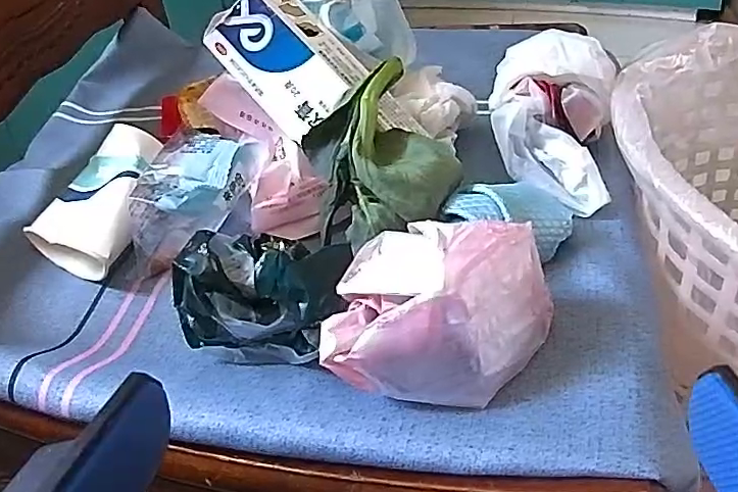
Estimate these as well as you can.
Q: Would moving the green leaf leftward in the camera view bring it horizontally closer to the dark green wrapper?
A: yes
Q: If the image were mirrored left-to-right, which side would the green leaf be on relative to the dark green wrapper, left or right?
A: left
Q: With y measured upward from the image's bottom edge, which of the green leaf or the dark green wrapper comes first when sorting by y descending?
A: the green leaf
